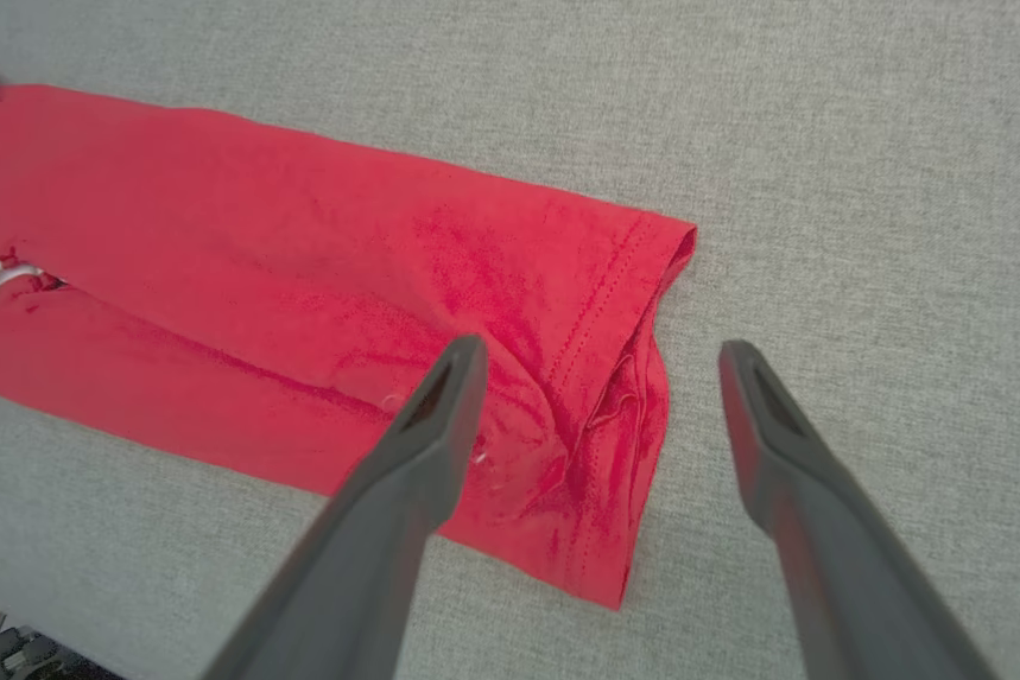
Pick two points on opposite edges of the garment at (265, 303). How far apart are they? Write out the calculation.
Actual span ≈ 13.3 cm
Edge pixels: (211, 462), (323, 137)
Apparent span = √((323 - 211)² + (462 - 137)²) = 344 px
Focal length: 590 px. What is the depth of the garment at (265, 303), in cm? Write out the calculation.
Depth = focal length × actual span / apparent span = 590 × 13.3 / 344 = 22.8 cm
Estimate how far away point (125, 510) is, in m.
0.240
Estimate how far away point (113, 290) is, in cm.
23.8
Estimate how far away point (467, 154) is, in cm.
23.1
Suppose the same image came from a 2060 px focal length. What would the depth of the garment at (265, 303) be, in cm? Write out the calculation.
Depth = focal length × actual span / apparent span = 2060 × 13.3 / 344 = 79.6 cm
